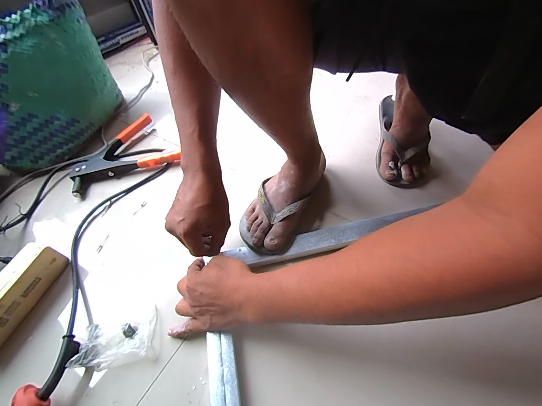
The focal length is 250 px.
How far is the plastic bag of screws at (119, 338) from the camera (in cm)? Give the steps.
Endpoints: (66, 365), (160, 342)
Physical size ≈ 13.2 cm
Apparent size = √((160 - 66)² + (365 - 342)²) = 97 px
Distance from the camera = focal length × physical size / apparent size = 250 × 13.2 / 97 = 34.0 cm
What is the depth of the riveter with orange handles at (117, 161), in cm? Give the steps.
Endpoints: (70, 178), (151, 118)
Physical size ≈ 23.8 cm
Apparent size = √((151 - 70)² + (178 - 118)²) = 101 px
Distance from the camera = focal length × physical size / apparent size = 250 × 23.8 / 101 = 58.9 cm
